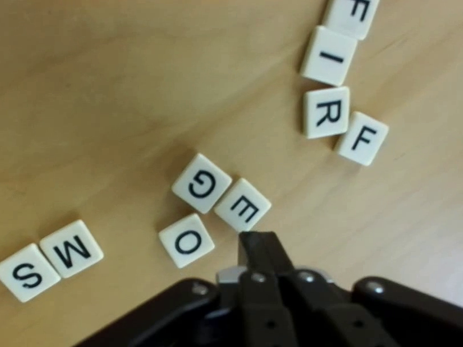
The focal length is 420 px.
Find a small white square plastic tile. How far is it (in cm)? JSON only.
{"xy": [71, 248], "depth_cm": 16.3}
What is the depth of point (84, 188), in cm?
16.1
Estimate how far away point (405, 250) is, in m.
0.21
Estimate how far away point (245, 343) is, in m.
0.09
